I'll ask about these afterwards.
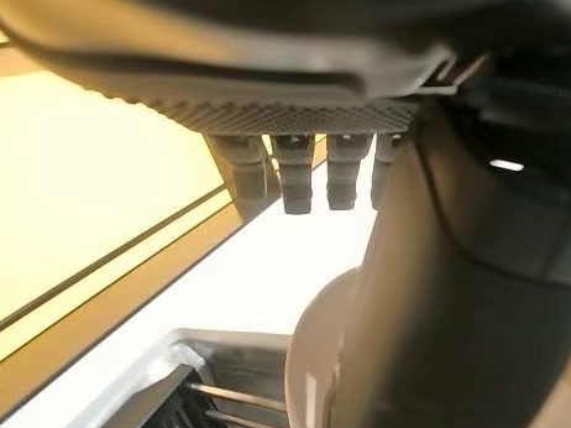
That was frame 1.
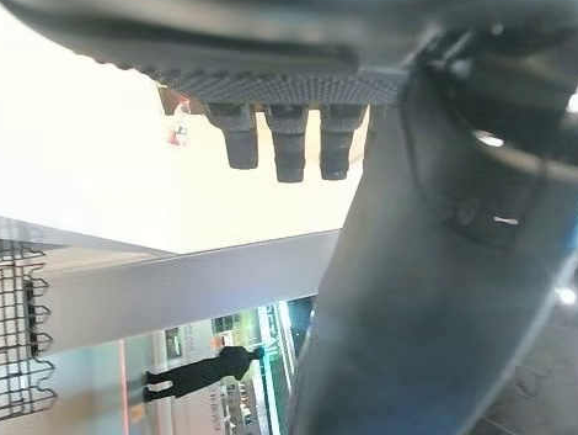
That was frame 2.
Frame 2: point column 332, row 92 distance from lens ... 7 cm
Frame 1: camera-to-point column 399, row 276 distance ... 7 cm
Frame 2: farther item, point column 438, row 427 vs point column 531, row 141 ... point column 438, row 427
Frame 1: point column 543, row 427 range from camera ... 15 cm
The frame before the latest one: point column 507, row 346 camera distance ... 6 cm
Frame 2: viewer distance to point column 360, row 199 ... 7 cm
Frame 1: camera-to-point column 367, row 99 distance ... 6 cm
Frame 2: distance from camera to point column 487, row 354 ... 7 cm
